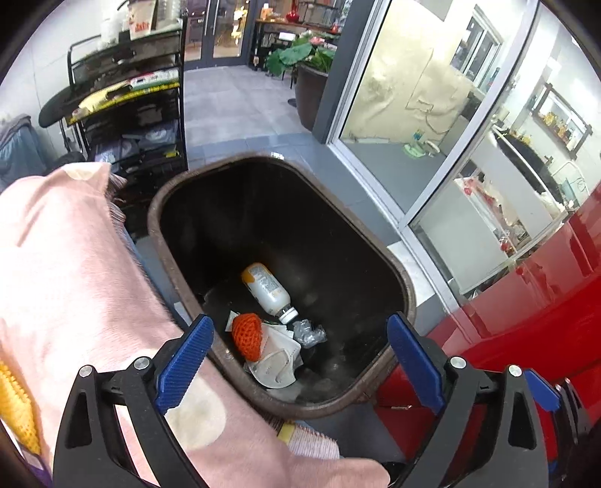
straight-line distance the small bottle located at x=261, y=283 to the potted plant located at x=307, y=87 (millimeters) = 1722
the brown bin located at x=226, y=216 vs the potted plant located at x=307, y=87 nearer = brown bin
the small bottle located at x=261, y=283 measured width (millimeters) = 58
the small bottle located at x=261, y=283 estimated length (millimeters) = 142
